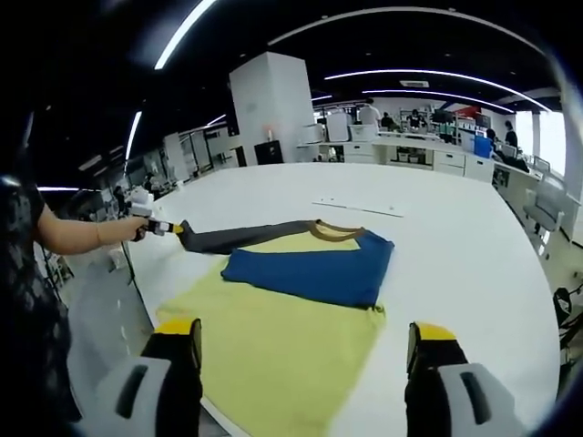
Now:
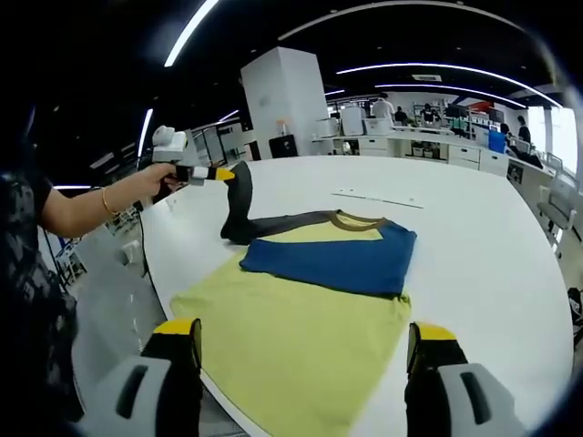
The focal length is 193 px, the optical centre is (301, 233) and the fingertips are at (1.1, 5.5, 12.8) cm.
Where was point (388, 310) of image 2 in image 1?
[363, 320]
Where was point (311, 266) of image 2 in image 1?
[290, 276]
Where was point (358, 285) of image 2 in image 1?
[334, 295]
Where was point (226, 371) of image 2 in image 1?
[210, 377]
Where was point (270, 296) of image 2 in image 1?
[249, 306]
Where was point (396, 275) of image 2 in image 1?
[371, 286]
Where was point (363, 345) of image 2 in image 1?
[337, 354]
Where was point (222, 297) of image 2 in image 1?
[205, 306]
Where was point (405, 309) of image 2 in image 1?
[380, 318]
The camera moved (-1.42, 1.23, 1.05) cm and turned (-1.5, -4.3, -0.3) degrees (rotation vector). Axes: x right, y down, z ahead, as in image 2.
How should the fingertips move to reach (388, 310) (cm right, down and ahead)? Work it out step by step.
In image 1: (363, 320)
Lens distortion: too large to triangulate
Depth by eye ≈ 23.1 cm
Right of the camera ≈ 12.0 cm
Down from the camera ≈ 10.6 cm
From the fingertips = (right, down, depth) − fingertips = (12.0, 10.6, 23.1) − (1.1, 5.5, 12.8) = (10.9, 5.1, 10.3) cm
Is that point where the fingertips would close? no
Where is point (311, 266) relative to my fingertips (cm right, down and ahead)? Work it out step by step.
In image 1: (290, 276)
Lens distortion: small
Corrected for the turn = (290, 276) rotated by (1.5, 4.3, 0.3) degrees = (304, 271)
Shift in x = 304 − 311 = -7 px, too small to triangulate
Depth by eye ≈ 33.8 cm
Right of the camera ≈ 1.9 cm
Down from the camera ≈ 5.8 cm
From the fingertips = (right, down, depth) − fingertips = (1.9, 5.8, 33.8) − (1.1, 5.5, 12.8) = (0.8, 0.3, 21.0) cm
Is that point where the fingertips would close? no
